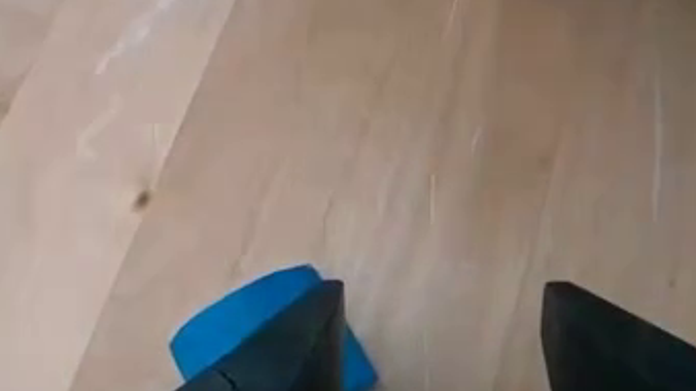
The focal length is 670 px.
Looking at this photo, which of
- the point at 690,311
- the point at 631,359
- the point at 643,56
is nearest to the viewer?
the point at 631,359

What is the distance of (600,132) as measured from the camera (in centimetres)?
16.5

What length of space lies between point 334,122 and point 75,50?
0.074 m

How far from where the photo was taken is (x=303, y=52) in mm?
178

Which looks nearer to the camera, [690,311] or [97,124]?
[690,311]

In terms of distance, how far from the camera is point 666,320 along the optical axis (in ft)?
0.491

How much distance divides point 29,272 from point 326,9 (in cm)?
10.1

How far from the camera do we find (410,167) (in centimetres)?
16.6

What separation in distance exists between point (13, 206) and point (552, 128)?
0.137 meters

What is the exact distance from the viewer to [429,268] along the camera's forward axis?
158mm

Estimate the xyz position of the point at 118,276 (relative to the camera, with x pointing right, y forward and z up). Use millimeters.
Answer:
(-55, 163, -20)

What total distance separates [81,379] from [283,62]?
9.2cm

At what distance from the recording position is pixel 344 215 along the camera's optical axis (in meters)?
0.163

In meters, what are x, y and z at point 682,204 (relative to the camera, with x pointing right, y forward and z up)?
(0.081, 0.158, -0.002)

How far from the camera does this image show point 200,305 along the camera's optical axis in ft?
0.522

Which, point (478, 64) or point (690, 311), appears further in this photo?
point (478, 64)

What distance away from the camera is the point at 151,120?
0.175 meters

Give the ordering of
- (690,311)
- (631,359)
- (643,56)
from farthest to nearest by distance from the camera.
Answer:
(643,56) > (690,311) > (631,359)

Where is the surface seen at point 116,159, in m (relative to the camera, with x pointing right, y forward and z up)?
(-0.059, 0.172, 0.009)

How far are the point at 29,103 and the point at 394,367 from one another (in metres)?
0.117

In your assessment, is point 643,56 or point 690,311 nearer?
point 690,311

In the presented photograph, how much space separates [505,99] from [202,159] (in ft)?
0.257

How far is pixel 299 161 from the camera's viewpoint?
0.168 meters
